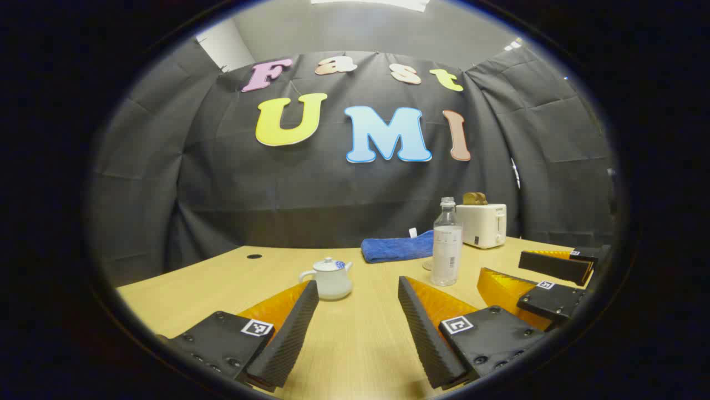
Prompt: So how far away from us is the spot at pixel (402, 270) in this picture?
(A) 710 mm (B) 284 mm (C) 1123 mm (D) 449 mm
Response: D

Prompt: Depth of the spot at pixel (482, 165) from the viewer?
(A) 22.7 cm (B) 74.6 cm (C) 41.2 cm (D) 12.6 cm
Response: B

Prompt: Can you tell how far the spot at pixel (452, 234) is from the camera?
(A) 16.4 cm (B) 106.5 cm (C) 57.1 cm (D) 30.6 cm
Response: D

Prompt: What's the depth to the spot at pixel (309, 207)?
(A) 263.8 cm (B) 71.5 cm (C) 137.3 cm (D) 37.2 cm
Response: B

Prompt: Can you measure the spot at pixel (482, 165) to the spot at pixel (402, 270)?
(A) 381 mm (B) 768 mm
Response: B

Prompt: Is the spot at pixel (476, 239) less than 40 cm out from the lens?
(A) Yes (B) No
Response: B

